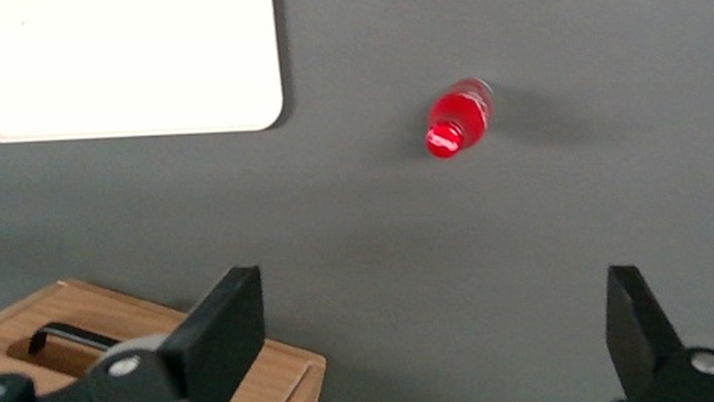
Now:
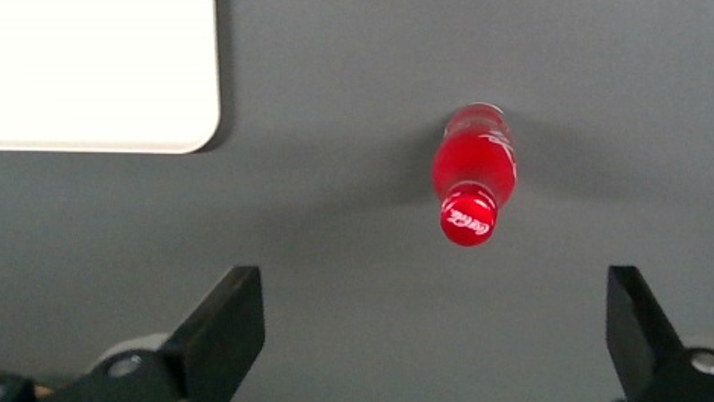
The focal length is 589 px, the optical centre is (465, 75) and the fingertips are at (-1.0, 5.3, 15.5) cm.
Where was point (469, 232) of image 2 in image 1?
[444, 148]
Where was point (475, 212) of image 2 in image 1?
[448, 136]
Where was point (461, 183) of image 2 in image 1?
[440, 120]
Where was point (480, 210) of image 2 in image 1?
[452, 136]
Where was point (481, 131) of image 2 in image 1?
[461, 92]
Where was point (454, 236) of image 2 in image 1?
[435, 151]
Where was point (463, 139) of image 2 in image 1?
[447, 96]
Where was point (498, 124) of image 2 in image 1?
[478, 89]
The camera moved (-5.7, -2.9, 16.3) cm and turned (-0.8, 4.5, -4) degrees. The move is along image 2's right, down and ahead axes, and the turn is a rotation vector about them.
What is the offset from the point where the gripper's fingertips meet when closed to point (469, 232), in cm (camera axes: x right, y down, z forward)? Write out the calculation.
Match in image 1: (444, 148)
Lens distortion: small
With the camera's turn undone = (444, 148) rotated by (0.8, -4.5, 4) degrees = (393, 137)
Disparity in y = 137 - 232 = -95 px
Pixels from centre = 137 - 75 = 62 px
Depth = (focal length · move down - pixels from centre · move ahead) / disparity = (589 · (-2.9) - 62 · 16.3) / (-95) = (-1708.1 - 1010.6) / (-95) = -2718.7 / (-95) = 28.6 cm
Right of the camera = (x - centre x) · depth / focal length = (469 - 465) · 28.6 / 589 = 0.2 cm
Down from the camera = (y - centre y) · depth / focal length = (232 - 75) · 28.6 / 589 = 7.6 cm
From the fingertips = (right, down, depth) - fingertips = (0.2, 7.6, 28.6) - (-1.0, 5.3, 15.5) = (1.2, 2.3, 13.1) cm
Is that point where the fingertips would close? no
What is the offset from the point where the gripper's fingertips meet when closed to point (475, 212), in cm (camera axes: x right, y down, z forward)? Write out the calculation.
Match in image 1: (448, 136)
Lens distortion: small
With the camera's turn undone = (448, 136) rotated by (0.8, -4.5, 4) degrees = (398, 125)
Disparity in y = 125 - 212 = -87 px
Pixels from centre = 125 - 75 = 50 px
Depth = (focal length · move down - pixels from centre · move ahead) / disparity = (589 · (-2.9) - 50 · 16.3) / (-87) = (-1708.1 - 815) / (-87) = -2523.1 / (-87) = 29.0 cm
Right of the camera = (x - centre x) · depth / focal length = (475 - 465) · 29.0 / 589 = 0.5 cm
Down from the camera = (y - centre y) · depth / focal length = (212 - 75) · 29.0 / 589 = 6.7 cm
From the fingertips = (right, down, depth) - fingertips = (0.5, 6.7, 29.0) - (-1.0, 5.3, 15.5) = (1.5, 1.4, 13.5) cm
Is that point where the fingertips would close? no
